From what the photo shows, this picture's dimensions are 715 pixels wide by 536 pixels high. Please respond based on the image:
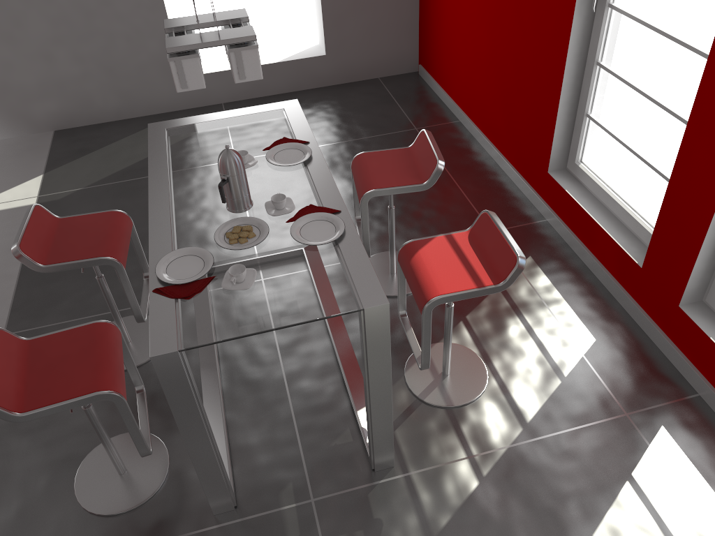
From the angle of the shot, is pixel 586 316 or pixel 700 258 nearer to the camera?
pixel 700 258

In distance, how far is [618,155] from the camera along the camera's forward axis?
134 inches

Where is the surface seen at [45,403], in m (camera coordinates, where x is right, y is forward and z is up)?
(-1.10, 2.18, -0.48)

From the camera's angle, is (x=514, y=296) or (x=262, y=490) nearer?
(x=262, y=490)

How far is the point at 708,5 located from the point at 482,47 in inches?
81.5

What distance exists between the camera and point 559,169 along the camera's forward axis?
397 cm

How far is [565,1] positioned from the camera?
3.38 meters

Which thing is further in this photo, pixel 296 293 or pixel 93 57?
pixel 93 57

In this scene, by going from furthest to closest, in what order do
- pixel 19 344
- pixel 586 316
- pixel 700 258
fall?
pixel 586 316, pixel 700 258, pixel 19 344

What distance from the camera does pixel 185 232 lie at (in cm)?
248

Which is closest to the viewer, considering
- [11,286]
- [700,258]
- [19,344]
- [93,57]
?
[19,344]

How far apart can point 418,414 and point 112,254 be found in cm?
161

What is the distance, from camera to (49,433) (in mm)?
2990

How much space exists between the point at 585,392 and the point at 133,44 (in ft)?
14.7

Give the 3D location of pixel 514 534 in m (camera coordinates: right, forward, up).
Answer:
(0.63, 2.48, -1.07)

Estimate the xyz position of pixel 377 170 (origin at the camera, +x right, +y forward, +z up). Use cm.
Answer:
(10, 325, 51)

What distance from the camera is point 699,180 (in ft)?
8.81

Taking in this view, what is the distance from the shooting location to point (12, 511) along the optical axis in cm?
268

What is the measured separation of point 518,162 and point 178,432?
2859mm

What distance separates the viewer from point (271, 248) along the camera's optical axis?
2372 mm

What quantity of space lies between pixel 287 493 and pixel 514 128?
2878 millimetres

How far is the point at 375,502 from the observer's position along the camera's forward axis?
2.62m

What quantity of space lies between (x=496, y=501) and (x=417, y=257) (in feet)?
3.54
